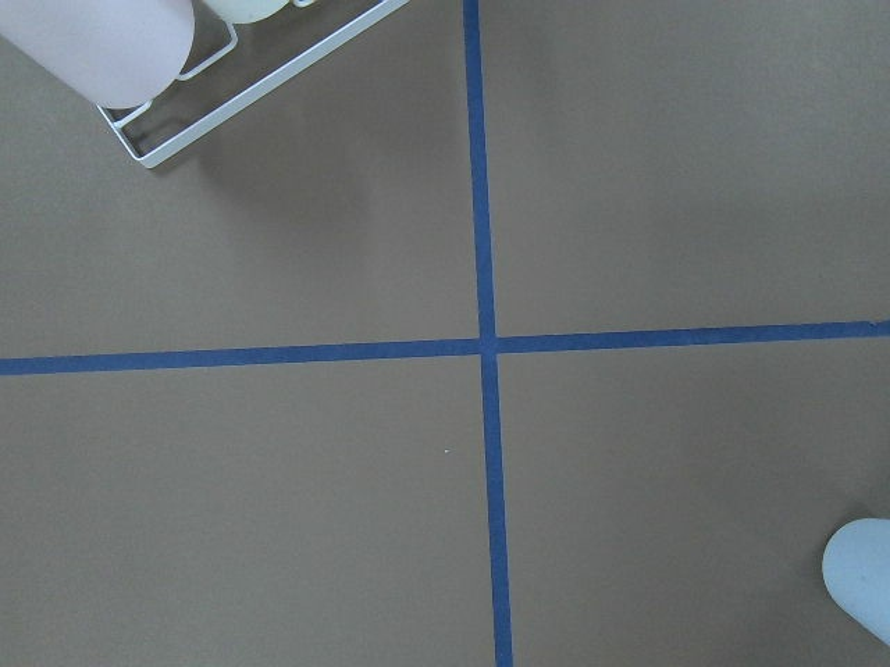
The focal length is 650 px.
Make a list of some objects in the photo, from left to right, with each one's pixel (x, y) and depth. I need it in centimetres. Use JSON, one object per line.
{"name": "white cup", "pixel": [114, 53], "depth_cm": 29.4}
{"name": "white metal rack", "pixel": [148, 145], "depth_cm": 40.5}

